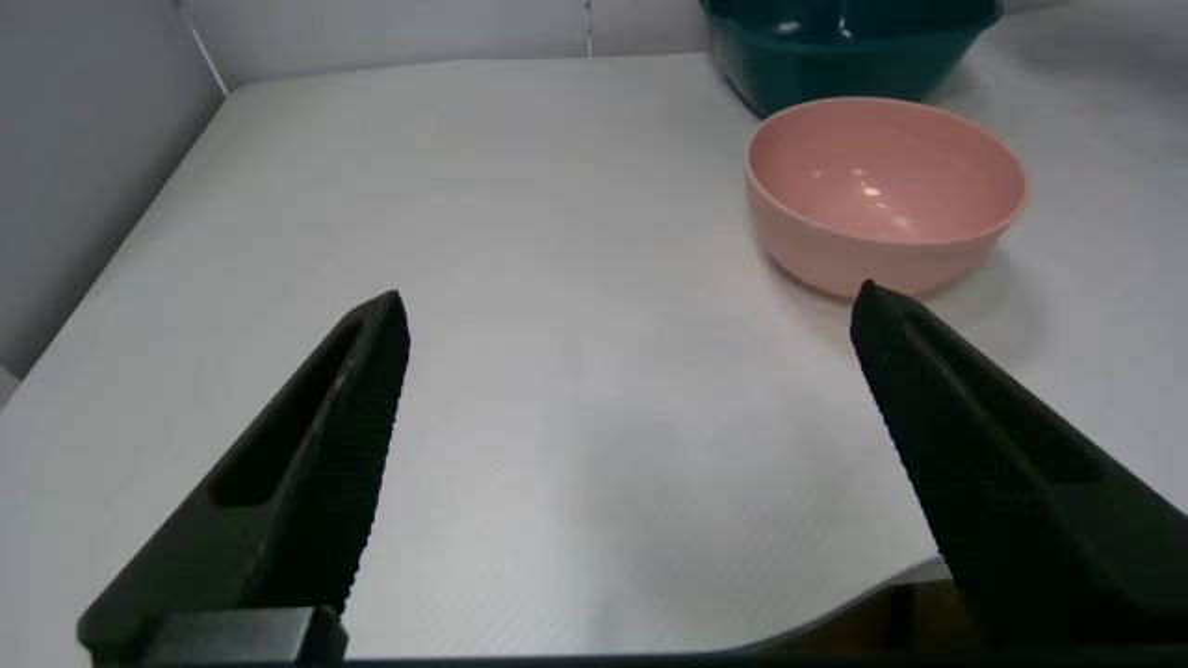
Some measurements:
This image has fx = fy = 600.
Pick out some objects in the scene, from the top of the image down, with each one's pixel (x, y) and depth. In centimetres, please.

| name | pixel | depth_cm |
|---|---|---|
| teal plastic container | [776, 54] | 43.9 |
| pink bowl | [843, 193] | 41.0 |

